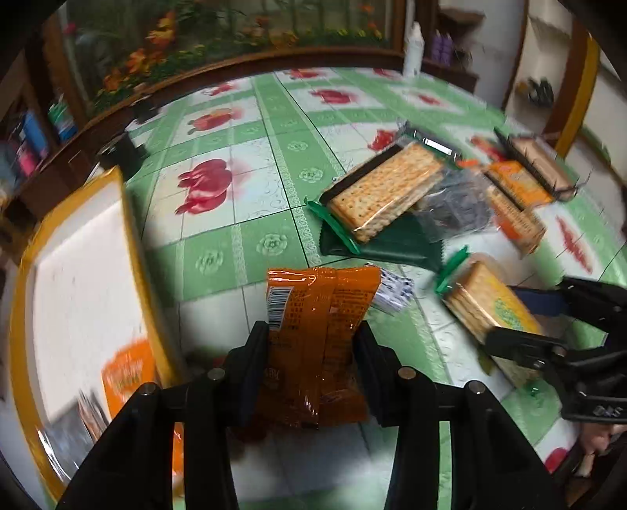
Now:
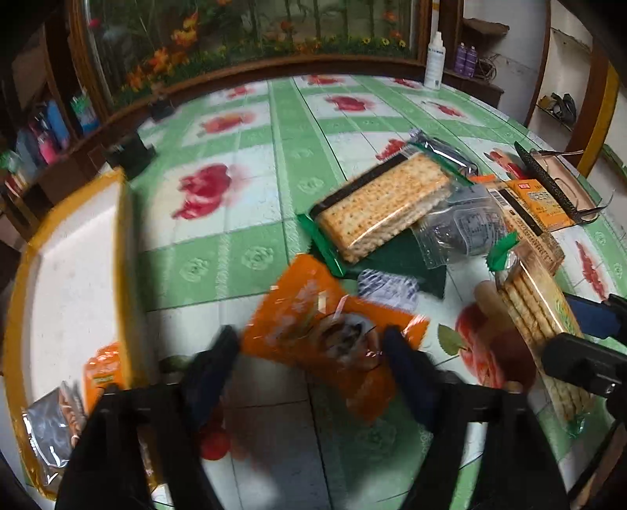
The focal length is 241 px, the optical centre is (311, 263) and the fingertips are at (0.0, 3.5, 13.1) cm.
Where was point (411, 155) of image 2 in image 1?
[407, 144]
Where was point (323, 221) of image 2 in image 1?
[335, 206]
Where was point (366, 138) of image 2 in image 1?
[356, 129]
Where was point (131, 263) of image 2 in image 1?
[143, 261]
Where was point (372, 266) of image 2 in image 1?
[380, 244]
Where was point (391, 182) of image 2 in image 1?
[392, 169]
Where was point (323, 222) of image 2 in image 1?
[335, 207]
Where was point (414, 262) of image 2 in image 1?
[415, 239]
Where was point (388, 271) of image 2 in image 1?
[394, 248]
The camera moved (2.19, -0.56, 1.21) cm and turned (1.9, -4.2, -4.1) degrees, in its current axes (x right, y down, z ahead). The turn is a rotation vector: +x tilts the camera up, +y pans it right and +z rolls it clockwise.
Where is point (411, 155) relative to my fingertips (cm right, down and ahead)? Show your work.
Same point in image 1: (407, 144)
Lens distortion: too large to triangulate
Estimated depth ≈ 14.2 cm
Right of the camera ≈ 6.8 cm
Down from the camera ≈ -7.4 cm
From the fingertips = (right, down, depth) − fingertips = (6.8, -7.4, 14.2) − (0.0, 3.5, 13.1) = (6.8, -10.9, 1.1) cm
Between the fingers? no
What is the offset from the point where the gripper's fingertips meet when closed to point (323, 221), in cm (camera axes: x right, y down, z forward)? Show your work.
Same point in image 1: (335, 206)
Lens distortion: small
With the camera's turn undone = (335, 206) rotated by (-1.9, 4.2, 4.1) degrees = (357, 216)
Shift in x = 357 − 323 = 34 px
Pixels from centre = 357 − 311 = 46 px
Depth = (focal length × move right − pixels from centre × move ahead) ÷ shift = (241 × 2.19 − 46 × 1.21) ÷ 34 = (527.79 − 55.66) ÷ 34 = 472.13 ÷ 34 = 13.9 cm
Right of the camera = (x − centre x) × depth ÷ focal length = (323 − 311) × 13.9 ÷ 241 = 0.7 cm
Down from the camera = (y − centre y) × depth ÷ focal length = (221 − 263) × 13.9 ÷ 241 = -2.4 cm
From the fingertips = (right, down, depth) − fingertips = (0.7, -2.4, 13.9) − (0.0, 3.5, 13.1) = (0.7, -5.9, 0.8) cm
Between the fingers? no
